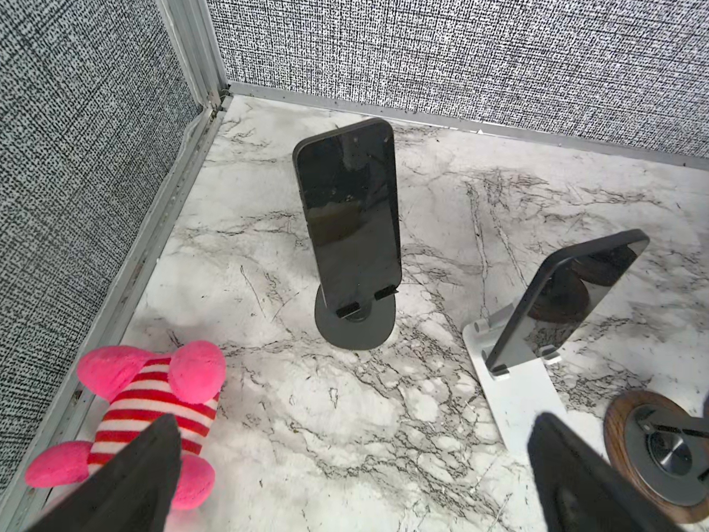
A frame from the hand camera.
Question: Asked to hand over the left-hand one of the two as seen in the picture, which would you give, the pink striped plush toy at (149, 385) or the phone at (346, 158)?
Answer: the pink striped plush toy

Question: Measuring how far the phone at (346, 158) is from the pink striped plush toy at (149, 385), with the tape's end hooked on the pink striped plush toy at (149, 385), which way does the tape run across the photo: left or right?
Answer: right

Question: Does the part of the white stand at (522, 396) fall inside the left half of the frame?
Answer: no

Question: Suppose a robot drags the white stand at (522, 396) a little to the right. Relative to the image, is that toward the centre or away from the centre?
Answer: away from the centre

